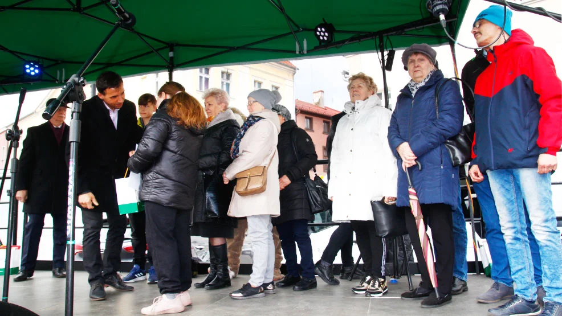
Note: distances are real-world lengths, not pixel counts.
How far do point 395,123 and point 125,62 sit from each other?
13.0ft

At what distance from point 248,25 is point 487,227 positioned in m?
3.28

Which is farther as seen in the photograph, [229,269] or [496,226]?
[229,269]

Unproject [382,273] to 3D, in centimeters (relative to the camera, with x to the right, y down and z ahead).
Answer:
(76, 87, 336)

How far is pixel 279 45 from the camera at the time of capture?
545 cm

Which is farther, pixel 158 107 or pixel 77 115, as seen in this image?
pixel 158 107

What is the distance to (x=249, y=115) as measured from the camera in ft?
12.0

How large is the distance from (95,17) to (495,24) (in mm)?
3783

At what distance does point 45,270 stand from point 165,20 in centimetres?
339

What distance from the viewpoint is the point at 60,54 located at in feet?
18.7

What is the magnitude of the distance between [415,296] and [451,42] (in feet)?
8.72

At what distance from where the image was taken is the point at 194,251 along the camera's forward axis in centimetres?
534

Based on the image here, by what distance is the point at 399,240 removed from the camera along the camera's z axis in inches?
167

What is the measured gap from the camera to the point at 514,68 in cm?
268

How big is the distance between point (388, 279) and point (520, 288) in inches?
69.5

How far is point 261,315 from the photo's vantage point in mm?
2779

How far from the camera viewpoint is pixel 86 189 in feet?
11.1

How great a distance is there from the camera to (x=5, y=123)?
6160mm

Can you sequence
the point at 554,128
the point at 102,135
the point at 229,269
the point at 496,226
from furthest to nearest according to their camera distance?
the point at 229,269 > the point at 102,135 > the point at 496,226 > the point at 554,128

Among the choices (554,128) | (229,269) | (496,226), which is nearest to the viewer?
(554,128)

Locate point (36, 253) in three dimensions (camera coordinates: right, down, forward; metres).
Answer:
(-2.64, 1.04, 4.83)

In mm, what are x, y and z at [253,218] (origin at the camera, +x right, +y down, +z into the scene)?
(-215, 474, 3471)

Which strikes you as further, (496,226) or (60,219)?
(60,219)
